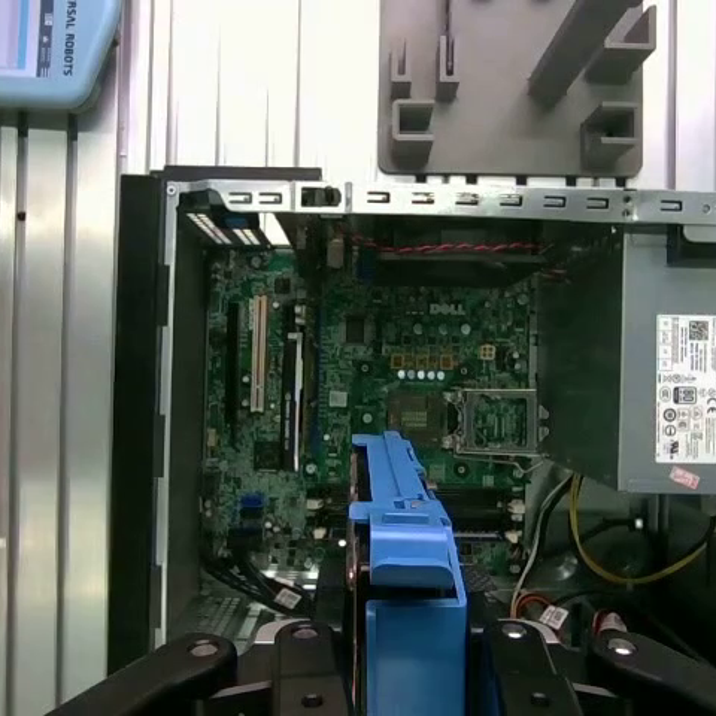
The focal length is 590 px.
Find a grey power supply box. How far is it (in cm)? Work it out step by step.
Location: (677, 373)
Endpoints: (654, 491), (660, 233)
Span in the image = sqrt((660 - 654)^2 + (491 - 233)^2) = 258 px
Physical span ≈ 13.5 cm
Depth = focal length * physical span / span in the image = 590 * 13.5 / 258 = 30.9 cm
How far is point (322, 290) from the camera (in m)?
0.451
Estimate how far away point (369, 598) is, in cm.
13.4
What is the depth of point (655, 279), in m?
0.309
